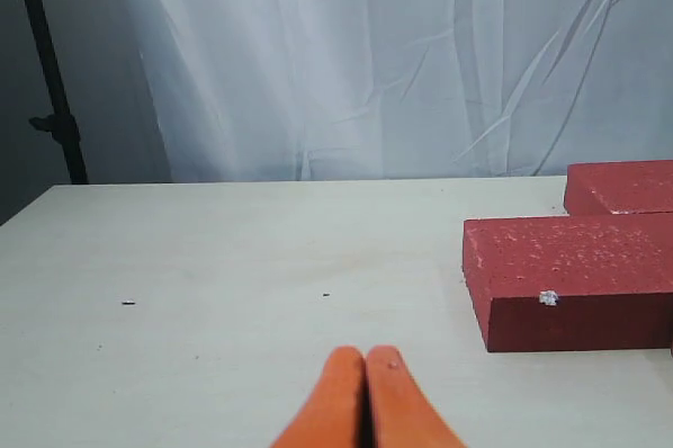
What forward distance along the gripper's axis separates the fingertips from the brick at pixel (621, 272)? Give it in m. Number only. 0.270
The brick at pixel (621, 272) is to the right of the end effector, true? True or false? True
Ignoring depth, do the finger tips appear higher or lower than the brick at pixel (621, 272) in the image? Lower
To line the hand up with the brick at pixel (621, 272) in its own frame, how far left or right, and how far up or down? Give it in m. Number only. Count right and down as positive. 0.188, 0.090
